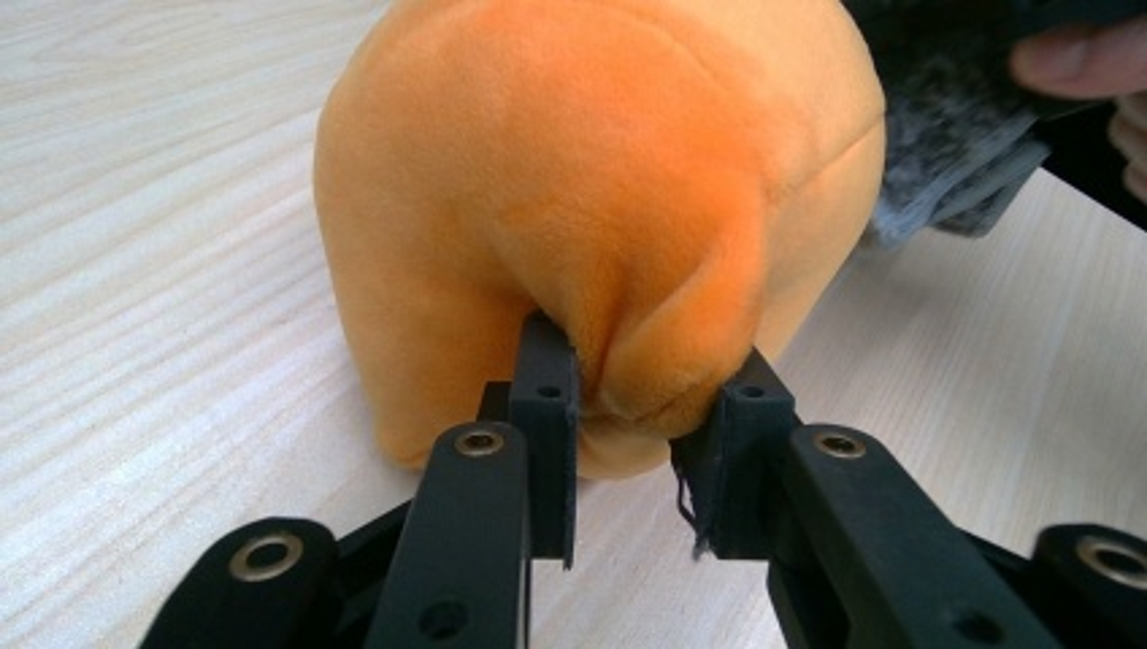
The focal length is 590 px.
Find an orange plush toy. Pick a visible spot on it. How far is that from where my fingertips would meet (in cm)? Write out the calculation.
Where the fingertips would meet: pixel (623, 363), depth ≈ 11.4 cm
Orange plush toy: pixel (599, 160), depth ≈ 7.4 cm
Forward = object depth - fingertip depth = 7.4 - 11.4 = -4.0 cm
Right of the fingertips ≈ -0.6 cm
Down from the fingertips ≈ -2.8 cm
Straight-line distance = √(forward² + right² + down²) = √((-4.0)² + (-0.6)² + (-2.8)²) = 4.9 cm
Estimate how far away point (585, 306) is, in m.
0.083
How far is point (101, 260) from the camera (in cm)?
15.7
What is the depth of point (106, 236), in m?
0.162
